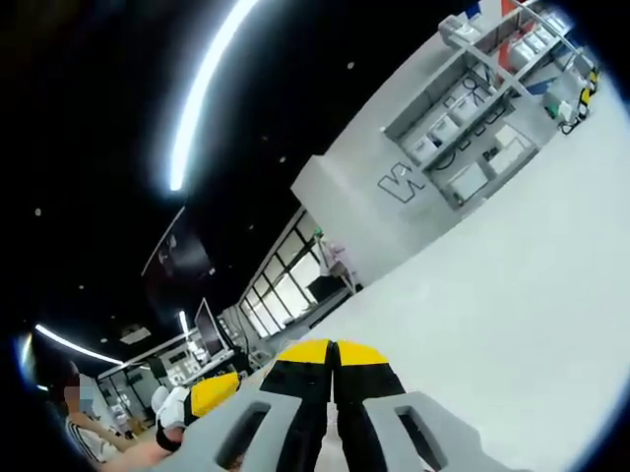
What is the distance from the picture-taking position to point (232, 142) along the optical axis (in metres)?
2.130

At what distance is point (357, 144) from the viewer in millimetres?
2605

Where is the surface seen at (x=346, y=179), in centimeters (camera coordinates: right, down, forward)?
(25.6, -94.3, 281.3)

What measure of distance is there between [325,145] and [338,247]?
154.4 centimetres

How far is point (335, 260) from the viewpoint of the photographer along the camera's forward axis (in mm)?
2812

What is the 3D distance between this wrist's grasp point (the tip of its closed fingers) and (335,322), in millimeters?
745

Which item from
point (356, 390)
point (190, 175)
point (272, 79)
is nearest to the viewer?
point (356, 390)

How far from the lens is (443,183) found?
2.180m

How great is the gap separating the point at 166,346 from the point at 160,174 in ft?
17.037

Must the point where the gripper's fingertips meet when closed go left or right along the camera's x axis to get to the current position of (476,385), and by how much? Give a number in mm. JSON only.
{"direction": "right", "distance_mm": 96}

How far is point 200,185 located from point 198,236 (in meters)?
2.109

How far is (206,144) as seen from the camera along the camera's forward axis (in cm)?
188.9

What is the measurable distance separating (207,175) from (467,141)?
3265 mm

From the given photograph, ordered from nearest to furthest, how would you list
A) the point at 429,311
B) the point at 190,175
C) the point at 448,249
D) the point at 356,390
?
the point at 356,390 → the point at 429,311 → the point at 448,249 → the point at 190,175

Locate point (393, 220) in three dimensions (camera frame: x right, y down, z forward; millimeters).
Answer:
(849, -340, 2640)

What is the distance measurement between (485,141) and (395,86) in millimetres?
1355

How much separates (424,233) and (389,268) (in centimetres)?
67.8

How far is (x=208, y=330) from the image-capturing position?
76.4 centimetres

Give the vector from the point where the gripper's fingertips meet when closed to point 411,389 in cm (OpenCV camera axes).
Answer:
(6.6, 7.8, 2.1)

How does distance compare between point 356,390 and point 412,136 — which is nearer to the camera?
point 356,390

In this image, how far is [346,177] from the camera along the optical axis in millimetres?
2812

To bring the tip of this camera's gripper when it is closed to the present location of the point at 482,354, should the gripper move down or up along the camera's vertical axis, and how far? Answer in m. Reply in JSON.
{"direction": "down", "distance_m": 0.035}

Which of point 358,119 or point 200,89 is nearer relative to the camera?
point 200,89

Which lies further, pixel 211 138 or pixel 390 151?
pixel 390 151

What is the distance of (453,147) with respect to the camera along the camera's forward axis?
1.946 meters

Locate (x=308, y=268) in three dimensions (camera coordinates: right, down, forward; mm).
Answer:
(-428, 478, 4416)

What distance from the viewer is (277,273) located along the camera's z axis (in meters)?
5.058
